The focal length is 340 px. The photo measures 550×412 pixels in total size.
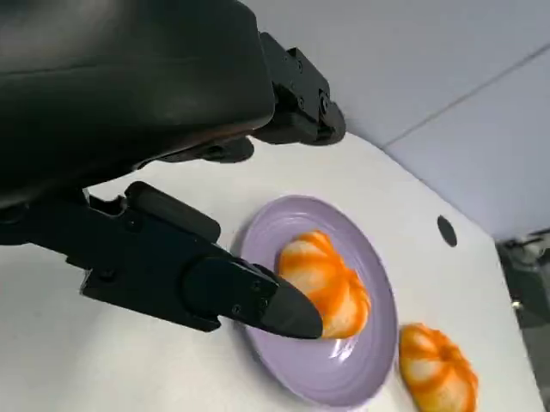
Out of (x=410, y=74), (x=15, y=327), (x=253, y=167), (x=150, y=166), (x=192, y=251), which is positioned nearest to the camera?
(x=192, y=251)

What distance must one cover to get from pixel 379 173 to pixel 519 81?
0.682ft

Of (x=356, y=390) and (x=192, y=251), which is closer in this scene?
(x=192, y=251)

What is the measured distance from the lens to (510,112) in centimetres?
45.7

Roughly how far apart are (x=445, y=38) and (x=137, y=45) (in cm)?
44.1

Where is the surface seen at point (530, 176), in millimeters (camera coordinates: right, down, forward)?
(401, -50, 534)

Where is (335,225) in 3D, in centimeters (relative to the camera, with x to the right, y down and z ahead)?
(6.2, 2.0, 37.7)

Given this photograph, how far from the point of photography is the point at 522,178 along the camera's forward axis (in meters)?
0.54

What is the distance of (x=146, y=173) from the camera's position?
282mm

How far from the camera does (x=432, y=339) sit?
1.213ft

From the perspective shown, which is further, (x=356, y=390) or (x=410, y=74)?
(x=410, y=74)

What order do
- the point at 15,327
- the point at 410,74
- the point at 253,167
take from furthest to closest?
the point at 410,74, the point at 253,167, the point at 15,327

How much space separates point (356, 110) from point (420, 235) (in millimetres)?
212

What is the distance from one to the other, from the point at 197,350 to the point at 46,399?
92 mm

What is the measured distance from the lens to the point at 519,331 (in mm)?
582

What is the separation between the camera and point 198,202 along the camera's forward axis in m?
0.30

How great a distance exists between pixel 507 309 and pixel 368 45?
510mm

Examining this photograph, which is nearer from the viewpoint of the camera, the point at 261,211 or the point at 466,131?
the point at 261,211

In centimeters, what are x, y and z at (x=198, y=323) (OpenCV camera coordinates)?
(-2.3, 3.3, 9.5)

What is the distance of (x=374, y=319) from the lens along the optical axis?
357 millimetres

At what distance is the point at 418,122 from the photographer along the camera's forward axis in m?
0.50

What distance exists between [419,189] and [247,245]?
0.39m

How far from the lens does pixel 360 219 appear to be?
436mm
